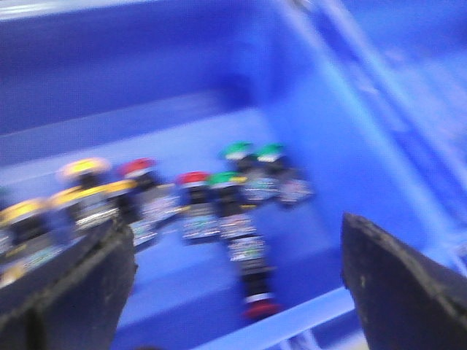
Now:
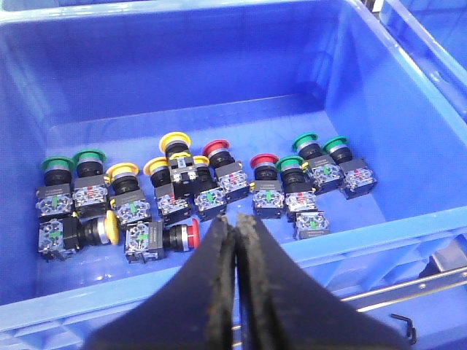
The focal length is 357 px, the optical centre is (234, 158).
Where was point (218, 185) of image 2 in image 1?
[144, 215]
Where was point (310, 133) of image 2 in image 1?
[243, 142]
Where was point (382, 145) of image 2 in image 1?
[318, 156]
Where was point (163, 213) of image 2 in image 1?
hidden
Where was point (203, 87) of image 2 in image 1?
[117, 93]
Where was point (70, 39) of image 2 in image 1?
out of view
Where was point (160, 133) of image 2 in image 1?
[72, 151]
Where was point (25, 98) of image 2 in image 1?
out of view
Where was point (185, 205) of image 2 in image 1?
hidden
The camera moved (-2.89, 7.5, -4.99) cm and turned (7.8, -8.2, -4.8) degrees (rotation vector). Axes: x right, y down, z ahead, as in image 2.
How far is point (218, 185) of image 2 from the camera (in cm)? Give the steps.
Match in image 1: (144, 215)
Lens distortion: small
Without the rotation = (144, 215) rotated by (-7.8, 8.2, 4.8) degrees = (188, 258)
Shift in y = 258 - 185 = 73 px
Pixels from centre = 258 - 158 = 100 px
Depth = (focal length · move down - pixels from centre · move ahead) / shift = (357 · 7.5 - 100 · (-4.99)) / 73 = (2677.5 - (-499)) / 73 = 3176.5 / 73 = 43.5 cm
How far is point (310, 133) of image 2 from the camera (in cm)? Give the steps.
Match in image 1: (243, 142)
Lens distortion: small
Without the rotation = (243, 142) rotated by (-7.8, 8.2, 4.8) degrees = (294, 194)
Shift in y = 194 - 133 = 61 px
Pixels from centre = 194 - 158 = 36 px
Depth = (focal length · move down - pixels from centre · move ahead) / shift = (357 · 7.5 - 36 · (-4.99)) / 61 = (2677.5 - (-179.64)) / 61 = 2857.14 / 61 = 46.8 cm
